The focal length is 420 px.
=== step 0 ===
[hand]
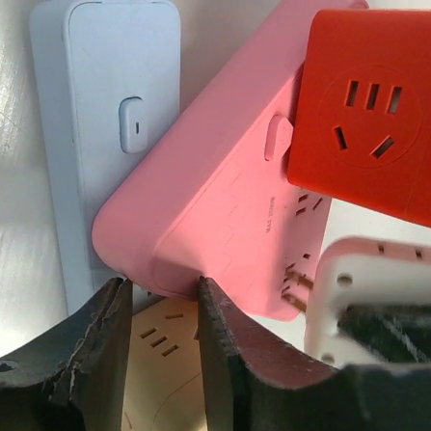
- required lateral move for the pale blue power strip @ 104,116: left
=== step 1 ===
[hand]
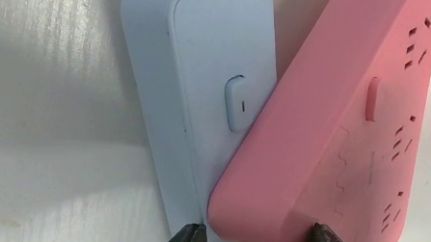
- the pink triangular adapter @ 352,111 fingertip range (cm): 5.7
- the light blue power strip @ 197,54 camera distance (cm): 12.8
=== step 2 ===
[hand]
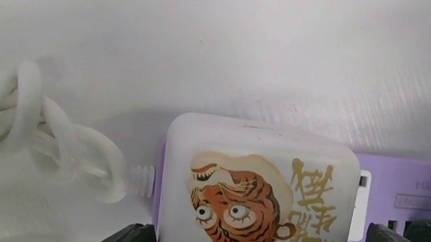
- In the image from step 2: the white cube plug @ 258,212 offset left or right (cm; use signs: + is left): -0.2
